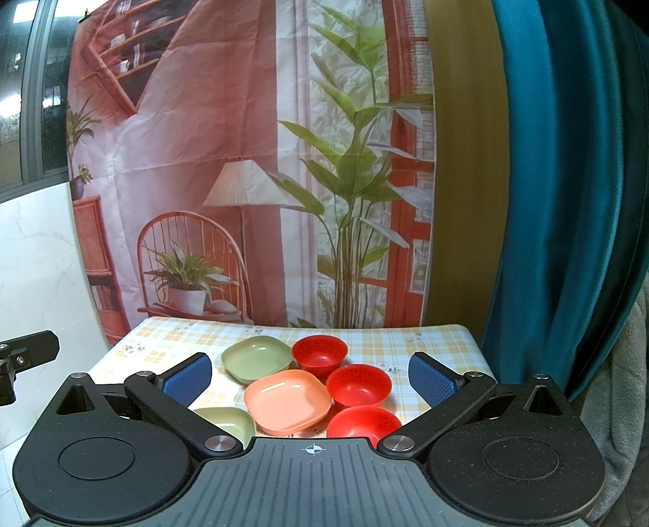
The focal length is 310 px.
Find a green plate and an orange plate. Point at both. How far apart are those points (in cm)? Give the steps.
Green plate: at (251, 359), depth ≈ 66.0 cm
Orange plate: at (287, 401), depth ≈ 53.6 cm
Gap in the image plane ≈ 10.2 cm
Depth gap = 66.0 - 53.6 = 12.4 cm
Total distance = √(gap in the image plane² + depth gap²) = √(10.2² + 12.4²) = 16.1 cm
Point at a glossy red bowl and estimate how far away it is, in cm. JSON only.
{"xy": [355, 385], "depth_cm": 54.9}
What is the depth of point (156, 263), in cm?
89.2
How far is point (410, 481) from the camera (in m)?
0.04
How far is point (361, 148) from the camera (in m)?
0.66
